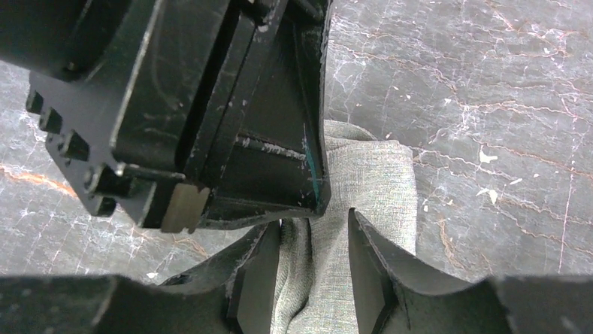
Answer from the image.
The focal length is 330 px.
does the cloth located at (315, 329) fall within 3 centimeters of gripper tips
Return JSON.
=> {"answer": false}
